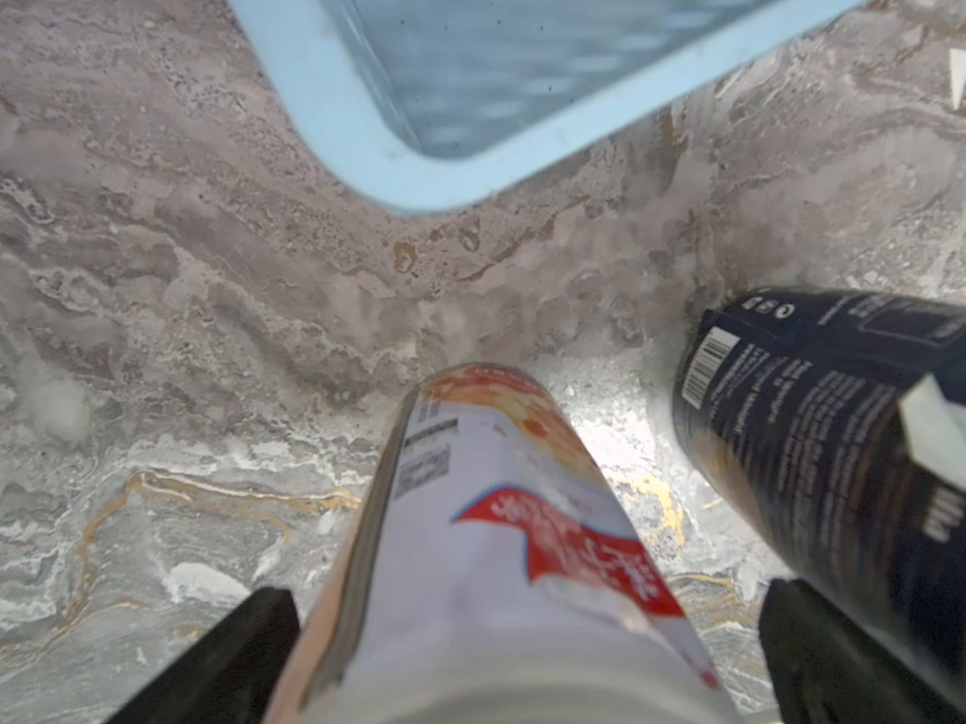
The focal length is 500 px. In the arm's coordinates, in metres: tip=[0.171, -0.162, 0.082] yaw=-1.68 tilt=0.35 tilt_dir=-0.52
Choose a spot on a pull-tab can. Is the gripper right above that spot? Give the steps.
Pull-tab can: pixel (908, 440)
Spot straight below the gripper: (502, 444)
Offset right in the image ≈ 0.065 m
Offset up in the image ≈ 0.030 m
Image right, in the arm's axes = (cos(yaw), sin(yaw)) = (cos(-1.68), sin(-1.68)) = (-0.109, -0.994)
Image up, in the arm's axes = (-sin(yaw), cos(yaw)) = (0.994, -0.109)
Move = offset right * image right + offset up * image up = 0.065 * (-0.109, -0.994) + 0.030 * (0.994, -0.109) = (0.023, -0.068) m
Target = tip + move = (0.171, -0.162) + (0.023, -0.068) = (0.194, -0.230) m
Length of the move = sqrt(0.023^2 + (-0.068)^2) = 0.072 m
Lined up (within 0.02 m)? 0.072 >= 0.02, so no
